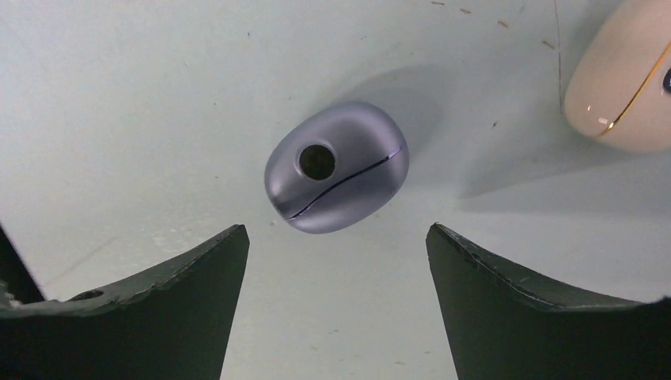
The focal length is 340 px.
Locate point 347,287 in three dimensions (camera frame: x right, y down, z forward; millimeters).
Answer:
(5, 52, 184)

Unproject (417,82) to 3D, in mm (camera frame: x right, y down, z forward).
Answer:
(33, -46, 144)

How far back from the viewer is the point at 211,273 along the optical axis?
10.5 cm

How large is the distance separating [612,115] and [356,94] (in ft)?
0.31

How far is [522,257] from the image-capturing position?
164 millimetres

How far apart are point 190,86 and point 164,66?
0.01m

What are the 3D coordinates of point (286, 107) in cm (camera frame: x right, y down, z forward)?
(-2.3, -3.8, 15.5)

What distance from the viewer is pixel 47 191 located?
0.629ft

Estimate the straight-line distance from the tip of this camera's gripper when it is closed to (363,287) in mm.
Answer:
50

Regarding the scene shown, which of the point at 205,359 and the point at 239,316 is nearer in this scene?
the point at 205,359

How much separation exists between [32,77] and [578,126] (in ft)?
0.82

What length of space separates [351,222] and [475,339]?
0.07 meters

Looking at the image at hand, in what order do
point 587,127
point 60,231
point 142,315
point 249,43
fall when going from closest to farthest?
point 142,315 < point 587,127 < point 249,43 < point 60,231

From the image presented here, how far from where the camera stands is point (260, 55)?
149mm

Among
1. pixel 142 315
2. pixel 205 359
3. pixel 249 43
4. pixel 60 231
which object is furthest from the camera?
pixel 60 231

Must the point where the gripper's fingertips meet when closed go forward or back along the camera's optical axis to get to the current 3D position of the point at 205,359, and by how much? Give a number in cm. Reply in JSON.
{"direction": "back", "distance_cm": 4.9}

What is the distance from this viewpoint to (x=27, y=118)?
0.18 meters

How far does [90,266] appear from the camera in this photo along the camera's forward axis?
0.678 feet

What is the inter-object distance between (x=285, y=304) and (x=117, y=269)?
0.10 m

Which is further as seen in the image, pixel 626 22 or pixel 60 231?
pixel 60 231

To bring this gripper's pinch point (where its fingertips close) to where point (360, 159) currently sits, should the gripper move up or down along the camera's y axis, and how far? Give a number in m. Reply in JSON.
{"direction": "up", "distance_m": 0.030}

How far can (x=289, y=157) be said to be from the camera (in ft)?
0.45

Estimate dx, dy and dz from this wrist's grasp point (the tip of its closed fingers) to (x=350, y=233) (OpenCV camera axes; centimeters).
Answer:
(0.7, 0.4, 2.3)

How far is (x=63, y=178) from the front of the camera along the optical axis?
0.614 feet

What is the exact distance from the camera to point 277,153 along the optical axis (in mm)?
144

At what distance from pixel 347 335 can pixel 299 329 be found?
0.03 m

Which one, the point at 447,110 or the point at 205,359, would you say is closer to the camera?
the point at 205,359
